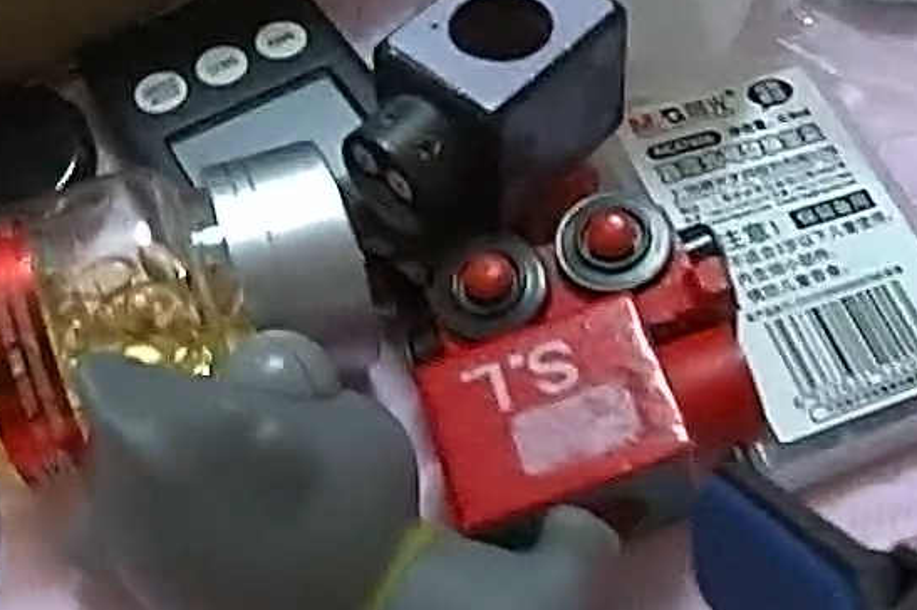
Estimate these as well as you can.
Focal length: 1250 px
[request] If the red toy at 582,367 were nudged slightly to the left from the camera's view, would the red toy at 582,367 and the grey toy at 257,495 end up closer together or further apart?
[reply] Closer together.
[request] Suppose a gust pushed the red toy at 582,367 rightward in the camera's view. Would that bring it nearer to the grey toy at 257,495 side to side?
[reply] No.
